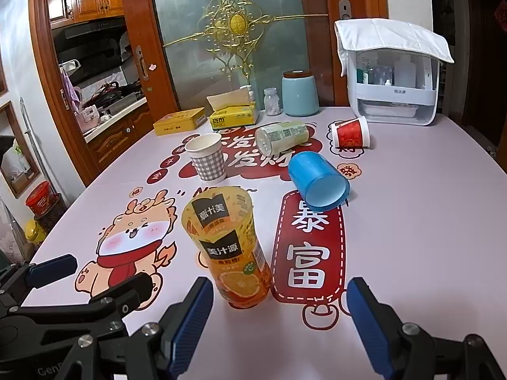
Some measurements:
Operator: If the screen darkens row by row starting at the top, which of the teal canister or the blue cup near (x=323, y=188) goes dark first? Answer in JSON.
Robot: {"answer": "the teal canister"}
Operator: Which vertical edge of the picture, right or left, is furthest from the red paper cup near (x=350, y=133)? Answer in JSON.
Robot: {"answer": "left"}
